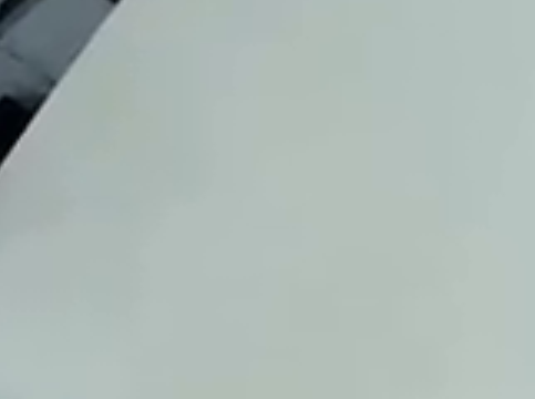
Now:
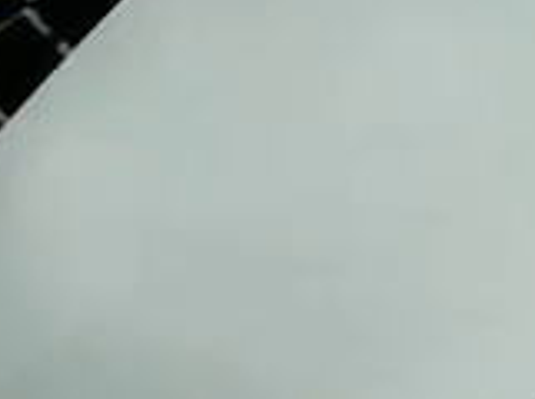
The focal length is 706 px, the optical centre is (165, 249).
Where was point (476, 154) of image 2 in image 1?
[198, 353]
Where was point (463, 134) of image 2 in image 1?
[191, 334]
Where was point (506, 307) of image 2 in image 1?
out of view
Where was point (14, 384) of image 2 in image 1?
out of view
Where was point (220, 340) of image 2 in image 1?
out of view
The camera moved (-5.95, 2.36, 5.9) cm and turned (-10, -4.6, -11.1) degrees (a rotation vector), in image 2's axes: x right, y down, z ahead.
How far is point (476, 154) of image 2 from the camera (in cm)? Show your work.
Match in image 1: (198, 353)
Lens distortion: too large to triangulate
Estimated depth ≈ 18.2 cm
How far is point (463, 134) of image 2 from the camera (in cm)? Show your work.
Match in image 1: (191, 334)
Lens distortion: too large to triangulate
Estimated depth ≈ 19.1 cm
